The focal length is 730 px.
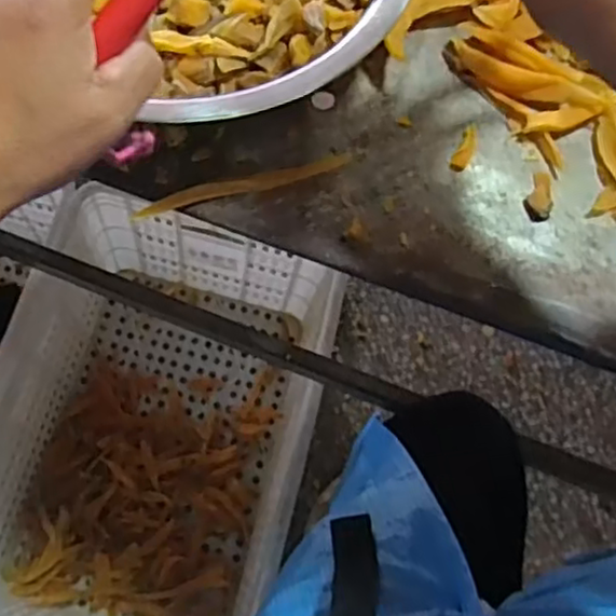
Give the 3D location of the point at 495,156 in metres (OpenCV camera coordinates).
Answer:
(0.111, -0.092, 0.448)

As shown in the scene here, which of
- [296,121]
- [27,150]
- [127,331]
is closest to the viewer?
[27,150]

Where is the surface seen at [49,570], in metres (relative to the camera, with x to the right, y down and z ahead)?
(-0.352, 0.351, 0.994)

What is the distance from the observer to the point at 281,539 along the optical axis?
801mm

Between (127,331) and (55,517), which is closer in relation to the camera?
(55,517)

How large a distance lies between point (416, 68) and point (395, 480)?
0.346 m

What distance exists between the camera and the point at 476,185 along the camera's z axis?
1.440 feet

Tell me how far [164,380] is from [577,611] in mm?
676

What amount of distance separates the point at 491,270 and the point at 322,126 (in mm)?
130

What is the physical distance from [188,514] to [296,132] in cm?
75.0

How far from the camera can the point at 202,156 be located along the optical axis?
1.389 feet

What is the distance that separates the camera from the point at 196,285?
1132mm

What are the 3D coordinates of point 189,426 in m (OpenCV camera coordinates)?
(-0.181, 0.174, 1.102)

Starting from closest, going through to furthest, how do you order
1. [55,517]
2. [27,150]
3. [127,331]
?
[27,150] < [55,517] < [127,331]

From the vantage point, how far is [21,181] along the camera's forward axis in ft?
0.795

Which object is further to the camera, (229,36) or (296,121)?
(296,121)

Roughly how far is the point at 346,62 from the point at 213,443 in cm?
80.1

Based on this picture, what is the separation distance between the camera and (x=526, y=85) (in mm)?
447

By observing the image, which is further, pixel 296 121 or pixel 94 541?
pixel 94 541

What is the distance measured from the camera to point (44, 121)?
238 millimetres

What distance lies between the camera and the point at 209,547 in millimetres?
1051

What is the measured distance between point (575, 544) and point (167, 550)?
1.904 ft

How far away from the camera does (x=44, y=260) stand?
0.811 metres
